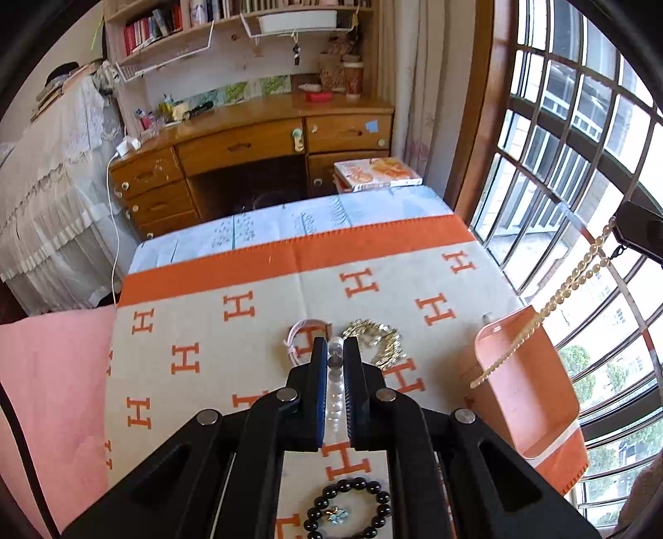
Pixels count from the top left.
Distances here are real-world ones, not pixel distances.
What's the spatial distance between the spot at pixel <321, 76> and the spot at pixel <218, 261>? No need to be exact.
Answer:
approx 1153 mm
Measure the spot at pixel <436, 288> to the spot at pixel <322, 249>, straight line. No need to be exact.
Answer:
My estimate is 185 mm.
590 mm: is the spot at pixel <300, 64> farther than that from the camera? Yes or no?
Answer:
Yes
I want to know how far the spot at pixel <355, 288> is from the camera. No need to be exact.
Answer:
355 mm.
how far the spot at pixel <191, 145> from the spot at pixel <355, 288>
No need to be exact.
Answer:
About 854 mm, straight-line.
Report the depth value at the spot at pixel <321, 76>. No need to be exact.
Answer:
Close to 969 mm.
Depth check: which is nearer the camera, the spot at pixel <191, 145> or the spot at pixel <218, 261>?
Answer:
Closer: the spot at pixel <218, 261>
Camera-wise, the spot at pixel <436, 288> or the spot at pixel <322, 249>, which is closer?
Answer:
Should be the spot at pixel <436, 288>.
